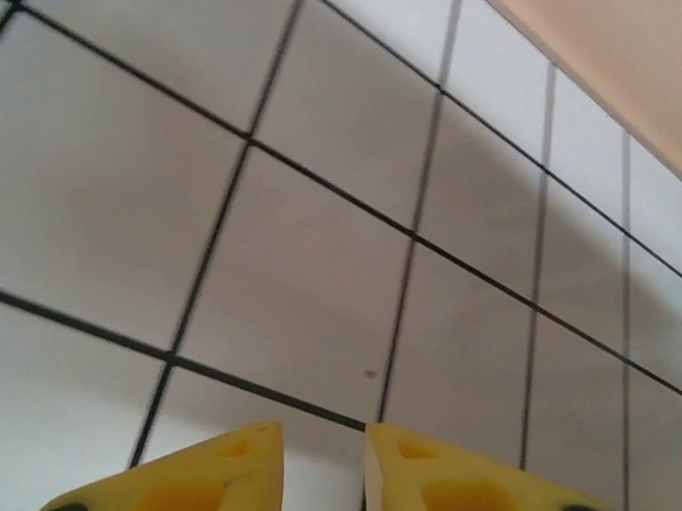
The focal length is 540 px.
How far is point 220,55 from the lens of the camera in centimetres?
23.7

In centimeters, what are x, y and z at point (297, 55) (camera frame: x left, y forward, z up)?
(2.2, 26.4, 9.8)

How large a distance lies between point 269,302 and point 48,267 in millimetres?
85

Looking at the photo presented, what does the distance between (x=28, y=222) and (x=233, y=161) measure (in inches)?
3.31

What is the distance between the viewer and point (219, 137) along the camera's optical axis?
228 mm

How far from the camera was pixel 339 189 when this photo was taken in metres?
0.260

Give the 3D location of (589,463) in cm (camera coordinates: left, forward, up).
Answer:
(-14.7, 32.6, -12.4)

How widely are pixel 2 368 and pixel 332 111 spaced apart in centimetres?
18.2

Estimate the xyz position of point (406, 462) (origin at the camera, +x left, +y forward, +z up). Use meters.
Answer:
(-0.009, 0.076, -0.029)

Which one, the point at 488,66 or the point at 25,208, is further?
the point at 488,66

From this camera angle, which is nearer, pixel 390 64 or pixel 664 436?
pixel 390 64

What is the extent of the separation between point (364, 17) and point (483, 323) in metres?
0.181

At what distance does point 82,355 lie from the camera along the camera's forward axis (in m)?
0.177

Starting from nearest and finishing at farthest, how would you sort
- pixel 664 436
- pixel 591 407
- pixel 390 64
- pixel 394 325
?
pixel 394 325 < pixel 390 64 < pixel 591 407 < pixel 664 436

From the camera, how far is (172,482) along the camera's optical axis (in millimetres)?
70

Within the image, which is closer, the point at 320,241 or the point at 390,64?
the point at 320,241

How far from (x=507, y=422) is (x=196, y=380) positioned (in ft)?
0.577

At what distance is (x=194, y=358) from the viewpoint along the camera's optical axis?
0.200 m

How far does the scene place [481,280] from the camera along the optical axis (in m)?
0.306

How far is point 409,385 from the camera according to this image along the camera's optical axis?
0.847ft

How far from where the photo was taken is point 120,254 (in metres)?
0.192

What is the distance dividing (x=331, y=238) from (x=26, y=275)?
0.127 metres

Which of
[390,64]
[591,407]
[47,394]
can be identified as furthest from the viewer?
[591,407]
